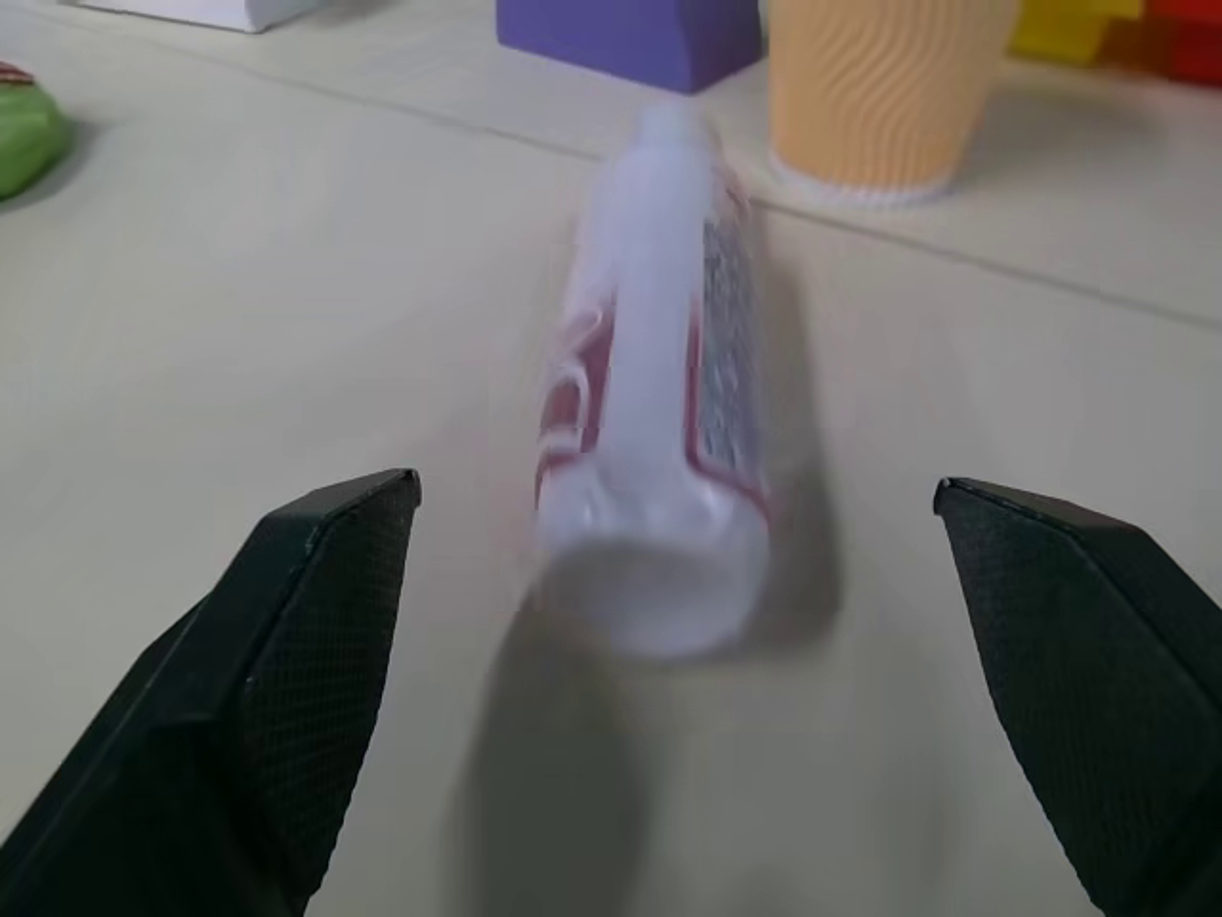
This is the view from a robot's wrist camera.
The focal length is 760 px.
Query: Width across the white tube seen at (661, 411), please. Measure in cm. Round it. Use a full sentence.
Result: To fit around the white tube seen at (661, 411), the fingers should spread 3 centimetres.
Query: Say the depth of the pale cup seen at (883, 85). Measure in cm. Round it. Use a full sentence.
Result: The pale cup seen at (883, 85) sits 20 centimetres from the camera.
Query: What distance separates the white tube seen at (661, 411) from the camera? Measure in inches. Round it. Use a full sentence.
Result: The white tube seen at (661, 411) lies at roughly 4 inches from the camera.
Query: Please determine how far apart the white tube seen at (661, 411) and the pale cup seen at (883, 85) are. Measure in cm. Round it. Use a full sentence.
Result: Taking depth into account, the white tube seen at (661, 411) and the pale cup seen at (883, 85) are 15 centimetres apart.
